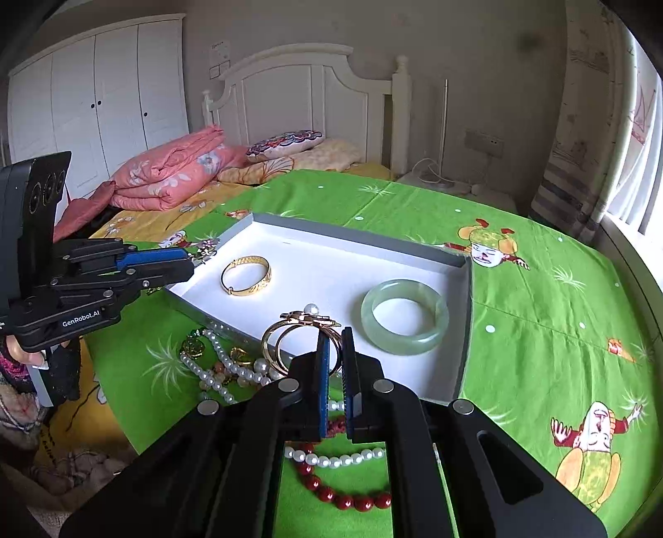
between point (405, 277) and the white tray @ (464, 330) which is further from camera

point (405, 277)

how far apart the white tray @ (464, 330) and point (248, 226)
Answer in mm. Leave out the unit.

300

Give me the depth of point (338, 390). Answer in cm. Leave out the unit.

17.7

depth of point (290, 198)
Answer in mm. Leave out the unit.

456

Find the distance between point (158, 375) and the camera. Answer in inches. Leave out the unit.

7.2

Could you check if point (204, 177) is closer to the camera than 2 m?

Yes

